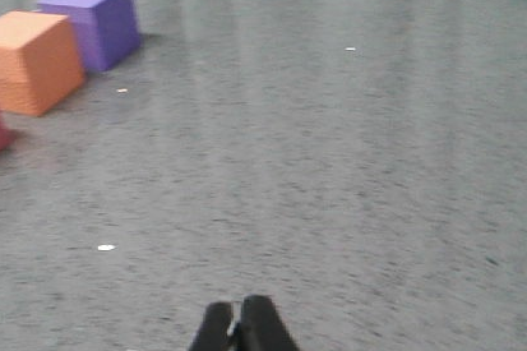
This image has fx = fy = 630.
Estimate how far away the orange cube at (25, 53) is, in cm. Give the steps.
Real size: about 8.4 cm
Opposite edges: (4, 15), (54, 104)
Size in the image = sqrt((54 - 4)^2 + (104 - 15)^2) = 102 px
Depth = focal length * real size / size in the image = 630 * 8.4 / 102 = 51.9 cm
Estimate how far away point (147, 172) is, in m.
0.425
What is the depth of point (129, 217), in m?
0.389
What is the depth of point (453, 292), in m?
0.313
